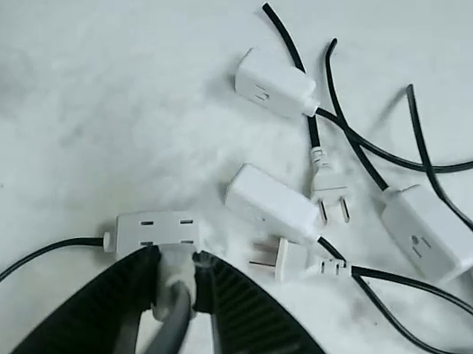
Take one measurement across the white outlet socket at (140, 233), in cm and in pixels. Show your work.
Actual size ≈ 5.5 cm
Edges: (104, 239), (197, 225)
Apparent size = √((197 − 104)² + (239 − 225)²) = 94 px
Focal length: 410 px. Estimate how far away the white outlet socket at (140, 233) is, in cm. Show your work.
Distance from the camera = focal length × actual size ÷ apparent size = 410 × 5.5 ÷ 94 = 24.0 cm
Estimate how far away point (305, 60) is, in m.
0.289
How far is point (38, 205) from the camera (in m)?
0.247
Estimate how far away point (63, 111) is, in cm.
27.7
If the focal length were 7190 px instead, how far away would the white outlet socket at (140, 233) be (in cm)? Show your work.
Distance from the camera = focal length × actual size ÷ apparent size = 7190 × 5.5 ÷ 94 = 420.7 cm
